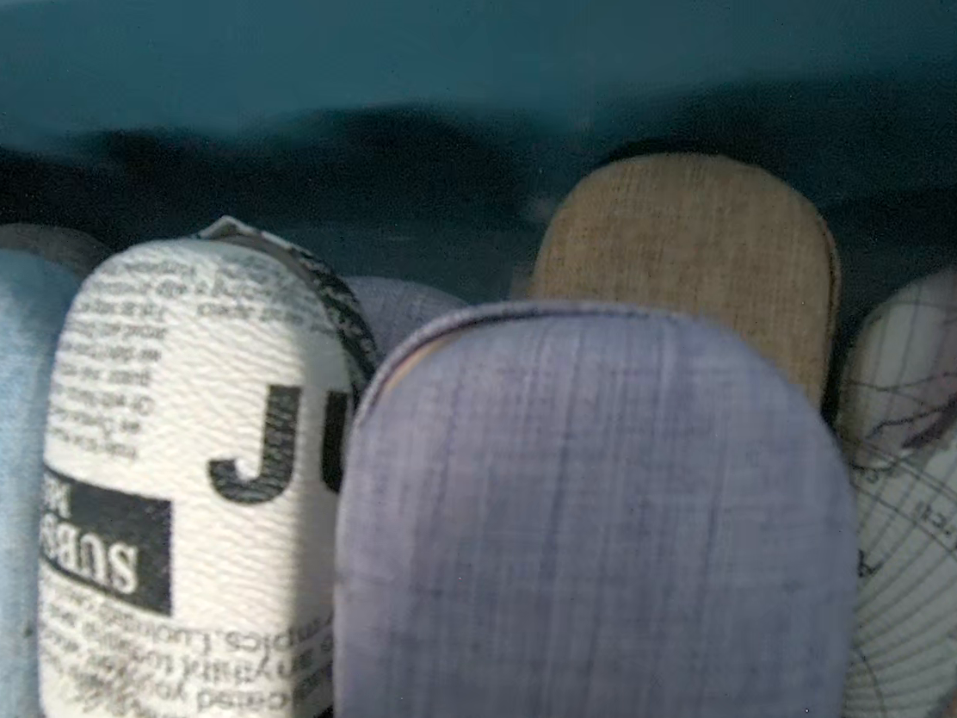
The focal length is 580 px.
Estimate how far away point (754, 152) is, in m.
0.12
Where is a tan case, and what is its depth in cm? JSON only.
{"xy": [689, 237], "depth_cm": 11.2}
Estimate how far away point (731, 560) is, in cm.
6.1
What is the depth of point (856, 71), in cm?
9.6
